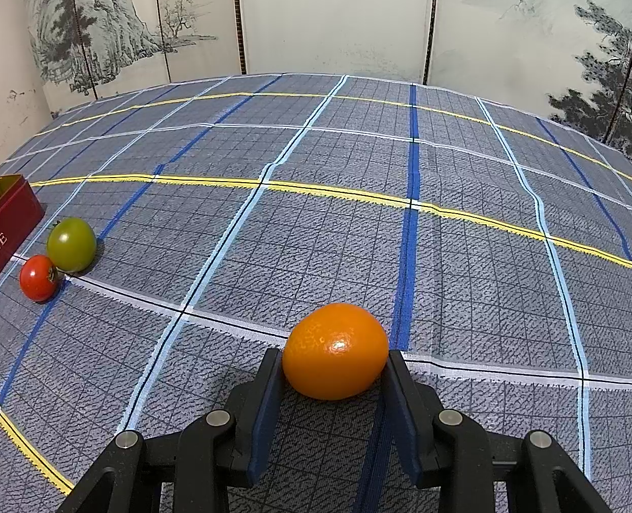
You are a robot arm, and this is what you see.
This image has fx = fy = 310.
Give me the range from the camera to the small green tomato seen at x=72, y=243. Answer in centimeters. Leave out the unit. 15
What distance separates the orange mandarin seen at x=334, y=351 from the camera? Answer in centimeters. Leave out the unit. 10
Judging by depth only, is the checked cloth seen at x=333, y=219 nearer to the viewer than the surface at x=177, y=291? no
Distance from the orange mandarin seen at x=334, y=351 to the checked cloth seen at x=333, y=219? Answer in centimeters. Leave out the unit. 10
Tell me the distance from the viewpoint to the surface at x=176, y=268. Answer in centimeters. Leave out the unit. 17
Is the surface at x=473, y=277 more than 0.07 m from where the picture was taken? yes
